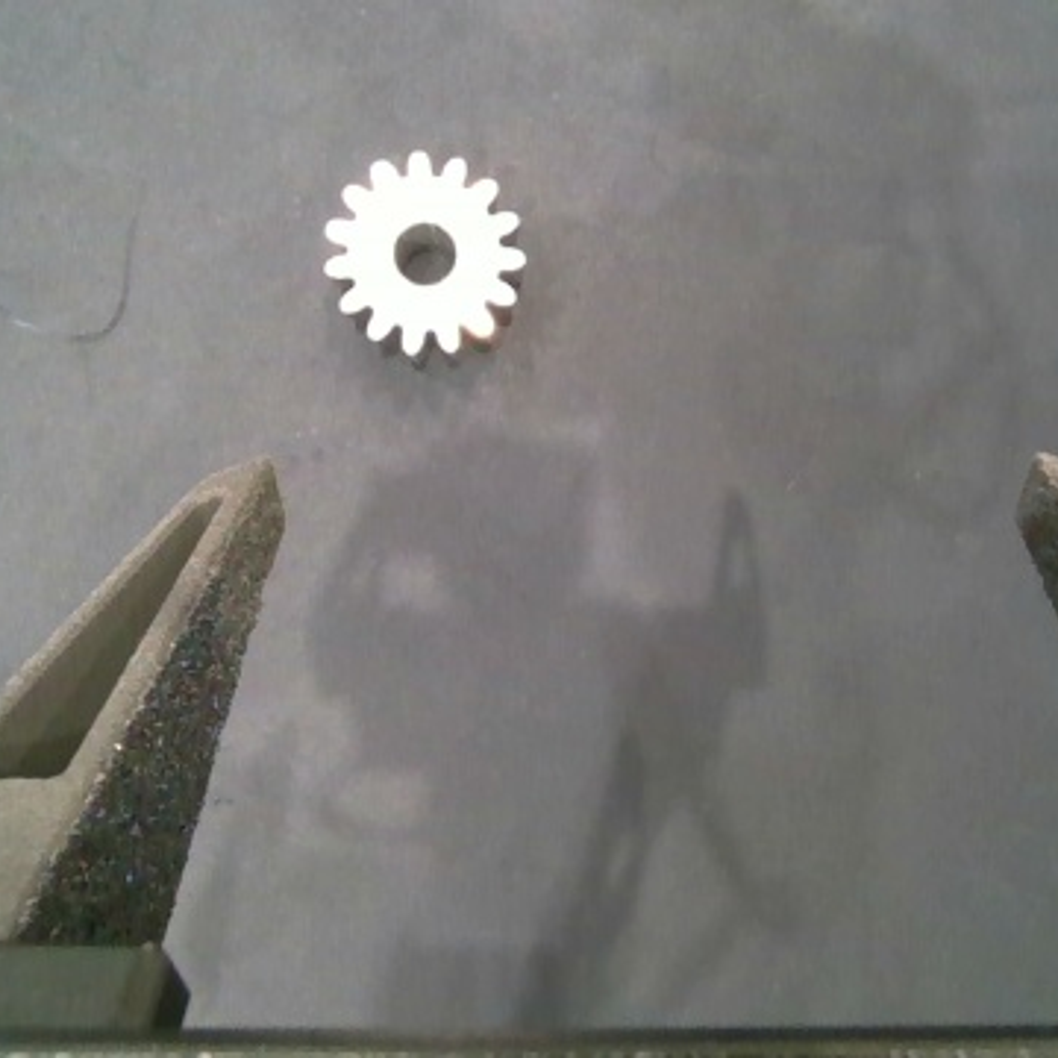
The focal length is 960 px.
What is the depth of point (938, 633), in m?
0.284
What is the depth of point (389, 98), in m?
0.261
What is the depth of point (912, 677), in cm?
28.5
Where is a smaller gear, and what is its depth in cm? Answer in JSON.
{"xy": [427, 260], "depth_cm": 25.7}
